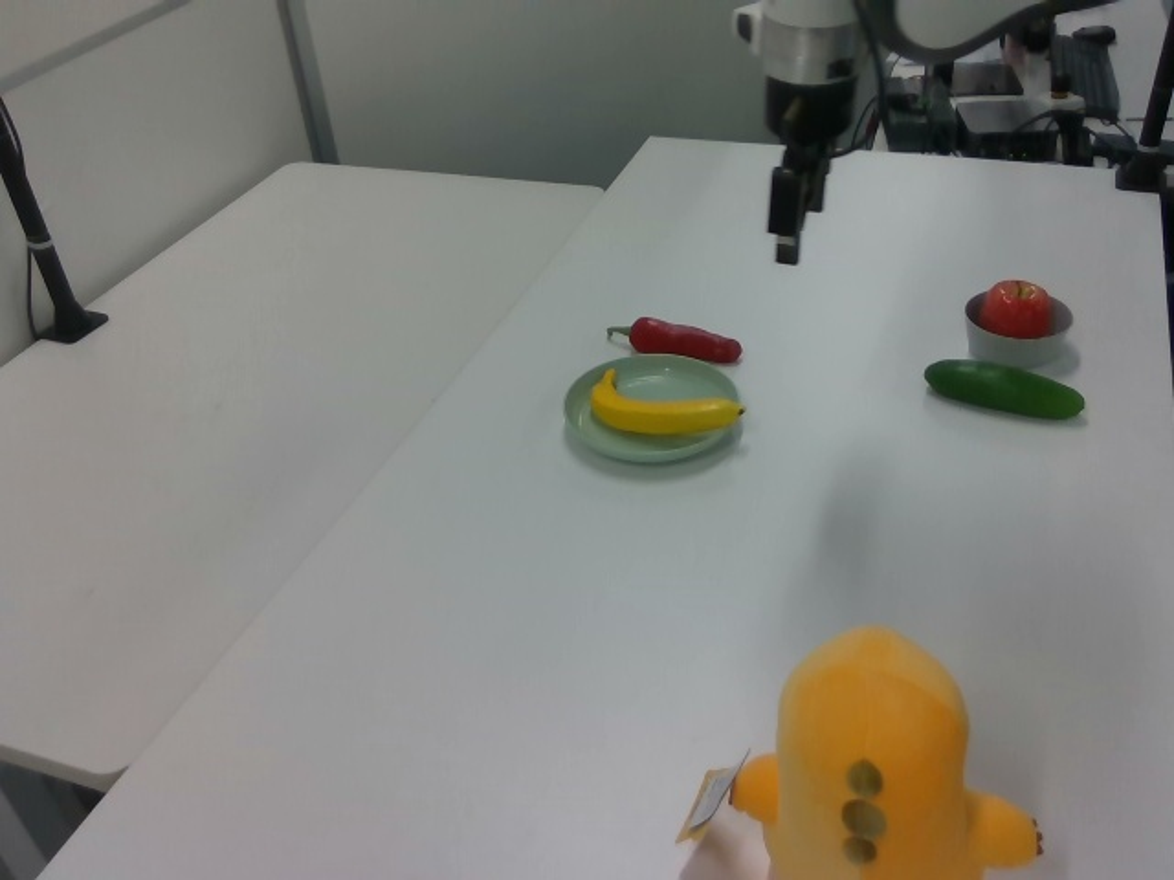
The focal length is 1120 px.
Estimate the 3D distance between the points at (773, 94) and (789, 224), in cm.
11.0
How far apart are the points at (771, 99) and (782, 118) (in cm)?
1.9
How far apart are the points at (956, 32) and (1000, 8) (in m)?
0.031
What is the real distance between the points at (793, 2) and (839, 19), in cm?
3.8
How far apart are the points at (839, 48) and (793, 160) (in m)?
0.107
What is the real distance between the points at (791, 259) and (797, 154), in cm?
9.7
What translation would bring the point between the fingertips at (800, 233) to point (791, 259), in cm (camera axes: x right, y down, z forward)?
-1.7, 3.1, -4.4
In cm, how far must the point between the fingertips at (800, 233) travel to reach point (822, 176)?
5.8
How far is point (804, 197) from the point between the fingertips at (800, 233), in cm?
7.7
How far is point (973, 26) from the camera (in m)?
0.773
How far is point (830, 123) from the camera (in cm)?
94.3
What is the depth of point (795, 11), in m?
0.876
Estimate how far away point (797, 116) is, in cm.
94.0
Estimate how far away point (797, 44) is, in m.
0.891
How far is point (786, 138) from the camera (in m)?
0.958
